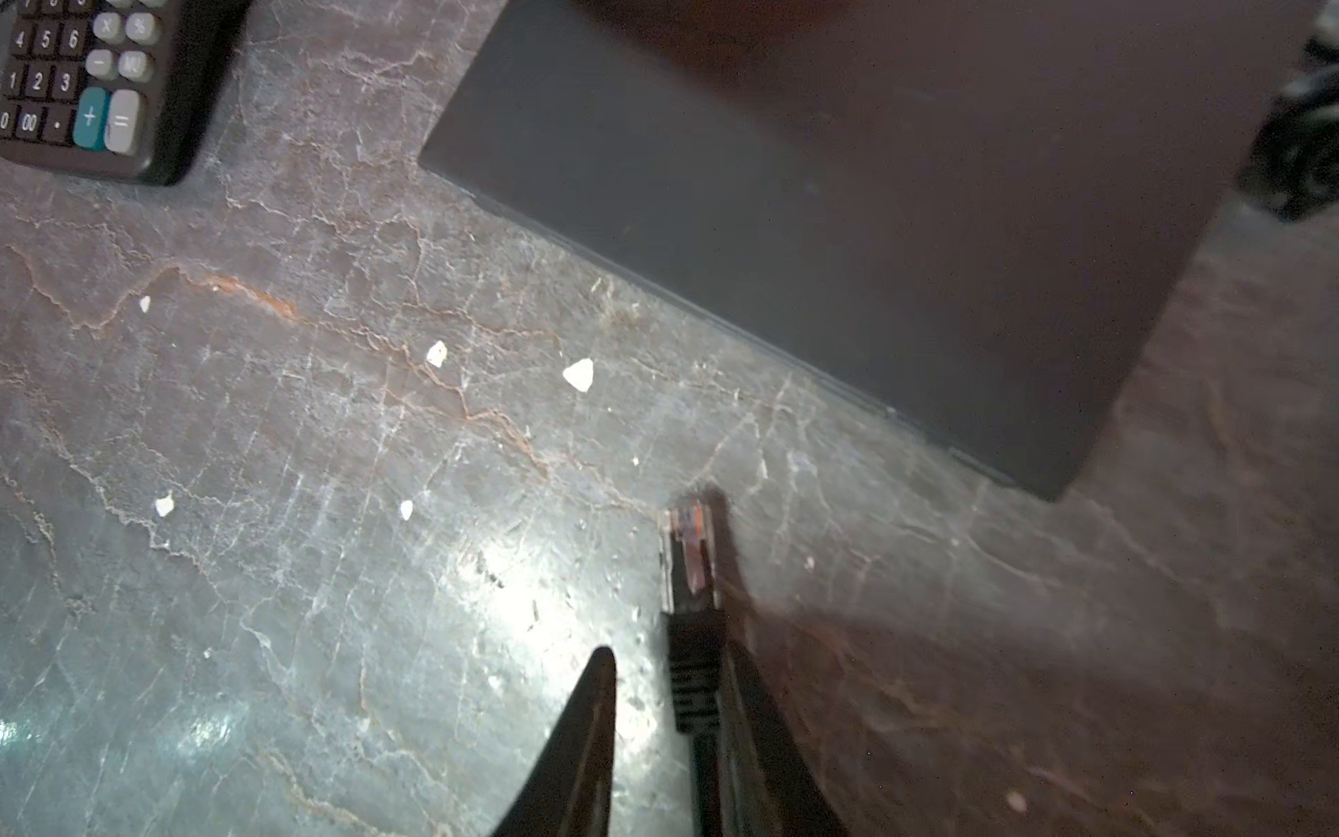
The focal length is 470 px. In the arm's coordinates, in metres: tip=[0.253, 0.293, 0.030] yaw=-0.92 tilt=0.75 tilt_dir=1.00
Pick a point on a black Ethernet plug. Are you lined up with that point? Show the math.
Black Ethernet plug: at (692, 559)
Spot straight below the gripper: (672, 657)
Offset right in the image ~ 0.005 m
Offset up in the image ~ 0.019 m
Image right, in the arm's axes = (cos(yaw), sin(yaw)) = (cos(-0.92), sin(-0.92)) = (0.606, -0.796)
Image up, in the arm's axes = (-sin(yaw), cos(yaw)) = (0.796, 0.606)
Move = offset right * image right + offset up * image up = 0.005 * (0.606, -0.796) + 0.019 * (0.796, 0.606) = (0.018, 0.008) m
New position = tip + move = (0.253, 0.293) + (0.018, 0.008) = (0.271, 0.301) m
Length of the move = sqrt(0.018**2 + 0.008**2) = 0.01970 m
Lined up (within 0.02 m)? 0.01970 < 0.02, so yes
